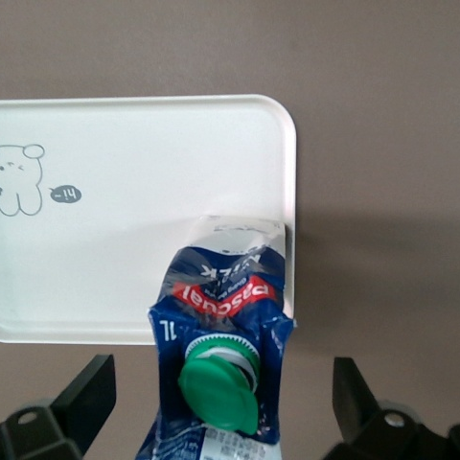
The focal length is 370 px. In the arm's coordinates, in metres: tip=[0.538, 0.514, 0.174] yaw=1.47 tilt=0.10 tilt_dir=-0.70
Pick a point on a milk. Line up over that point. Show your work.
Milk: at (221, 298)
Going straight down, the gripper lands at: (228, 366)
Error right in the picture ≈ -0.003 m
Error up in the picture ≈ 0.029 m
Picture right, in the arm's axes = (cos(yaw), sin(yaw)) = (cos(1.47), sin(1.47)) = (0.101, 0.995)
Picture up, in the arm's axes = (-sin(yaw), cos(yaw)) = (-0.995, 0.101)
Move = error right × picture right + error up × picture up = -0.003 × (0.101, 0.995) + 0.029 × (-0.995, 0.101) = (-0.029, 0.000) m
New position = tip + move = (0.538, 0.514) + (-0.029, 0.000) = (0.509, 0.514) m
Length of the move = √((-0.029)² + 0.000²) = 0.029 m
Lined up already (within 0.02 m)? 0.029 ≥ 0.02, so no
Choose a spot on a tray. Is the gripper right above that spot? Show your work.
Tray: at (116, 249)
Going straight down, the gripper lands at: (228, 366)
Error right in the picture ≈ -0.121 m
Error up in the picture ≈ 0.010 m
Picture right, in the arm's axes = (cos(yaw), sin(yaw)) = (cos(1.47), sin(1.47)) = (0.101, 0.995)
Picture up, in the arm's axes = (-sin(yaw), cos(yaw)) = (-0.995, 0.101)
Move = error right × picture right + error up × picture up = -0.121 × (0.101, 0.995) + 0.010 × (-0.995, 0.101) = (-0.022, -0.119) m
New position = tip + move = (0.538, 0.514) + (-0.022, -0.119) = (0.516, 0.395) m
Length of the move = √((-0.022)² + (-0.119)²) = 0.121 m
Lined up (within 0.02 m)? 0.121 ≥ 0.02, so no
